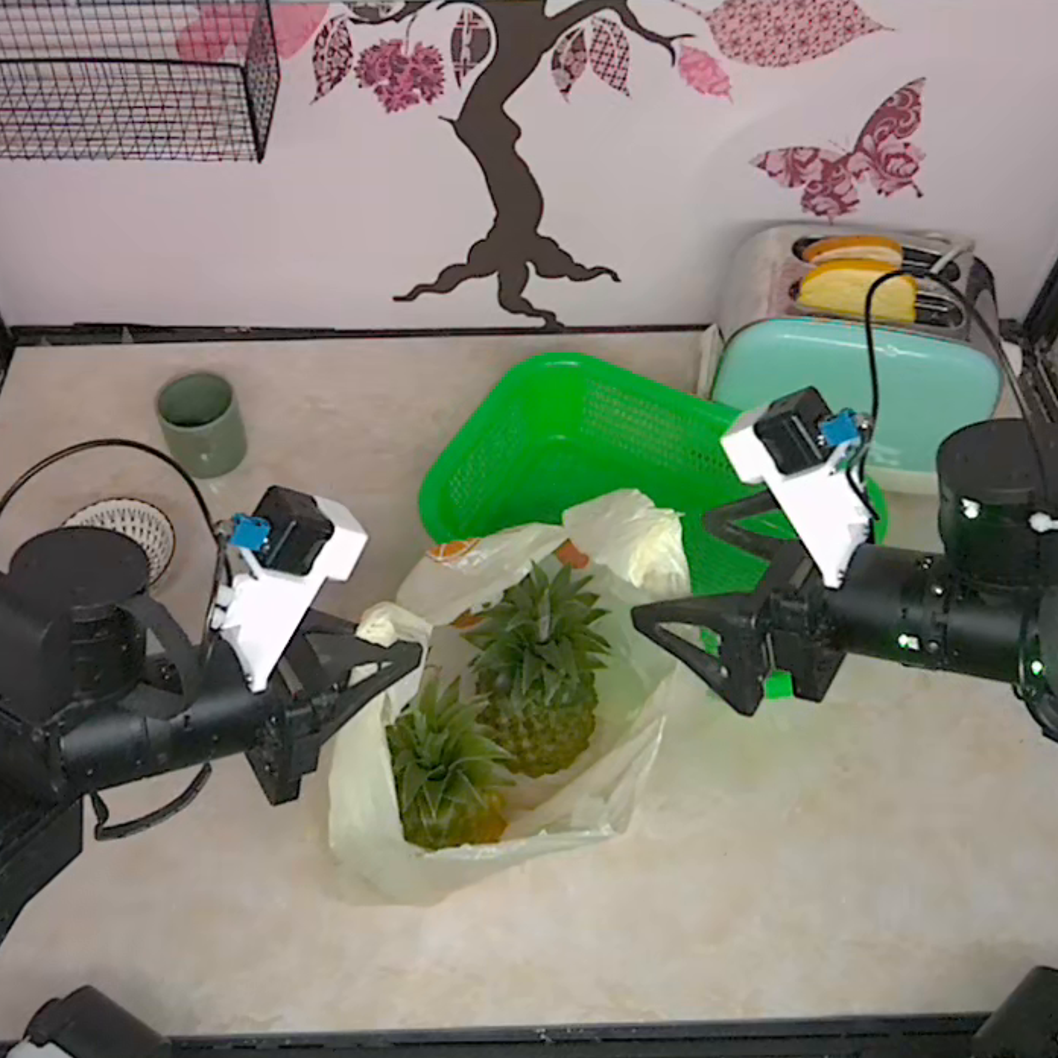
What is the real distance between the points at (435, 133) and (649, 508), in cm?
60.5
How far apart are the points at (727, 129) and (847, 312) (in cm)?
22.6
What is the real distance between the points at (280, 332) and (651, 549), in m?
0.81
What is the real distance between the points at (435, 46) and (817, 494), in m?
0.66
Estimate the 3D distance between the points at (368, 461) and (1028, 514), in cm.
75.3
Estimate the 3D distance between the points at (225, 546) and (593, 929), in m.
0.50
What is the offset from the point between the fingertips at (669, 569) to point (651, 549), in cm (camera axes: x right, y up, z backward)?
-1.6, 1.5, 3.5
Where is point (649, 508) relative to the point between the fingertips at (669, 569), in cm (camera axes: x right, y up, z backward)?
-1.4, 3.6, 1.5
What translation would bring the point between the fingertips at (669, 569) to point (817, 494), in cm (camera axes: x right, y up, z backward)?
5.1, 4.8, 10.5
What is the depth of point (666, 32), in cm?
101.5
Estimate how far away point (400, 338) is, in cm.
124.1
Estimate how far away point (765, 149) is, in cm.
110.6
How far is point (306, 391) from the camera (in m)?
1.19
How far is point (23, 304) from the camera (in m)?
1.29
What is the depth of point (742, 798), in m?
0.90
